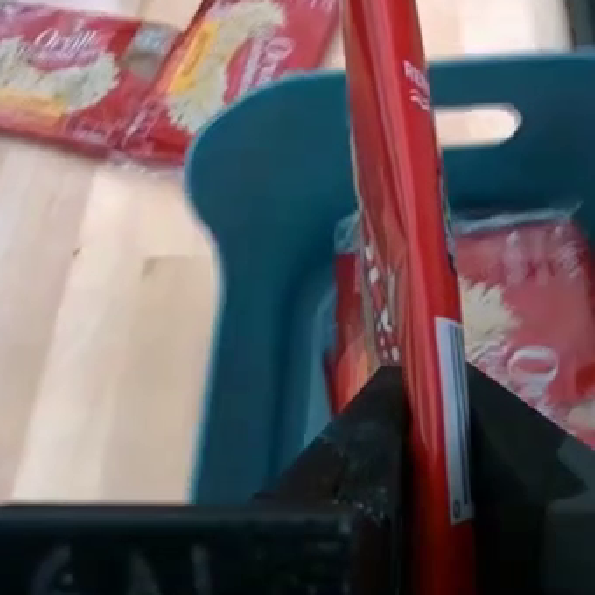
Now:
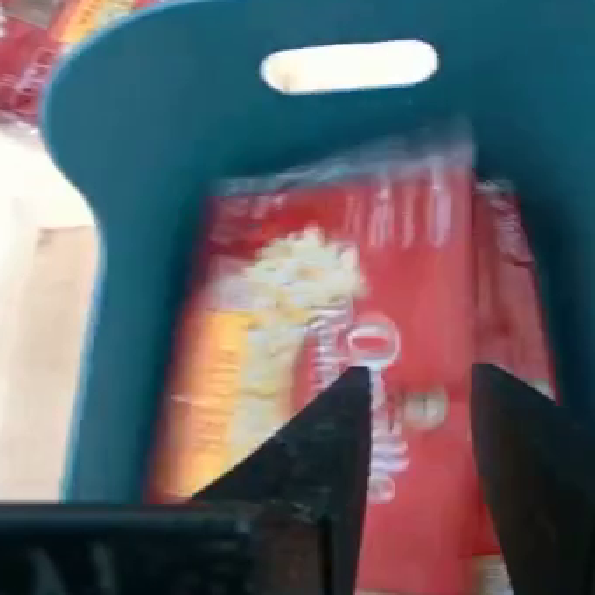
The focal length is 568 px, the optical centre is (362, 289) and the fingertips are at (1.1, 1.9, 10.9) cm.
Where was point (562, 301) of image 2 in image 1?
out of view
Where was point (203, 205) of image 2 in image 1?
[320, 245]
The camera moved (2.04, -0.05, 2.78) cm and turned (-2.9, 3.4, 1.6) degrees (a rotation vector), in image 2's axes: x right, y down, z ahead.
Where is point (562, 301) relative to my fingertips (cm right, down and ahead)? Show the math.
In image 1: out of view, so can't triangulate
Estimated depth ≈ 22.0 cm
Right of the camera = (x - centre x) * depth / focal length = (562 - 362) * 22.0 / 568 = 7.7 cm
Down from the camera = (y - centre y) * depth / focal length = (301 - 289) * 22.0 / 568 = 0.5 cm
From the fingertips = (right, down, depth) - fingertips = (7.7, 0.5, 22.0) - (1.1, 1.9, 10.9) = (6.6, -1.4, 11.1) cm
Is that point where the fingertips would close? no
